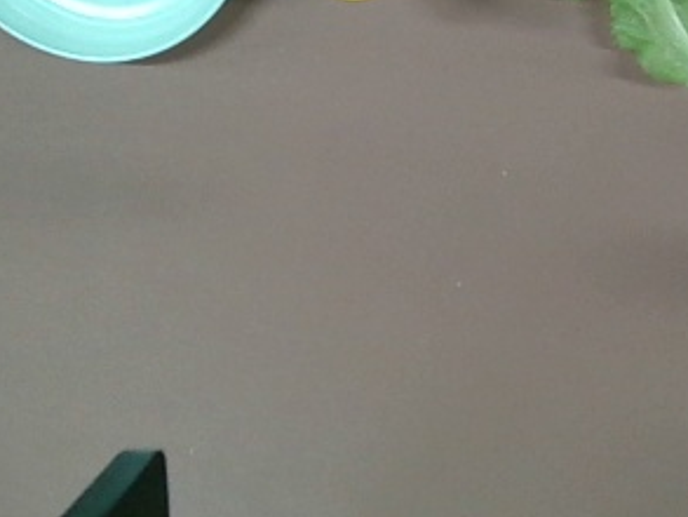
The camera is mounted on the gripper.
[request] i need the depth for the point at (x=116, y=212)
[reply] About 631 mm.
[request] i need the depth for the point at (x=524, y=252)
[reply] About 577 mm.
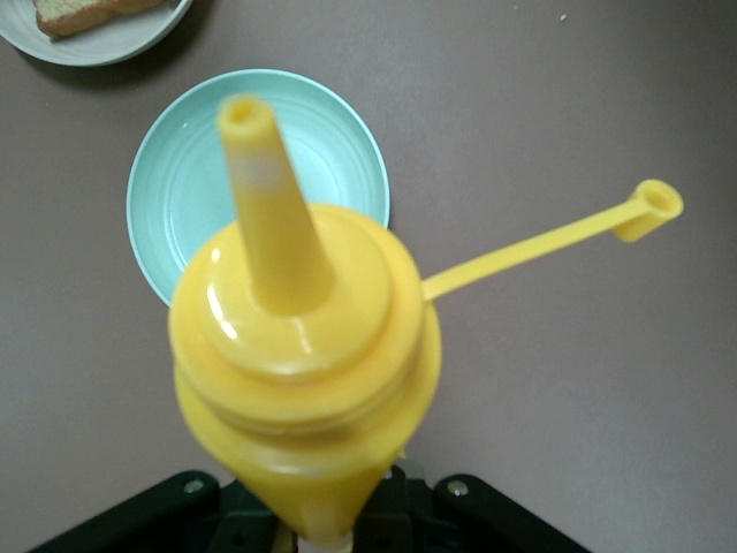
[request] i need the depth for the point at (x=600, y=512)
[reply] About 328 mm.
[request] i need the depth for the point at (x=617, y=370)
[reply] About 327 mm.
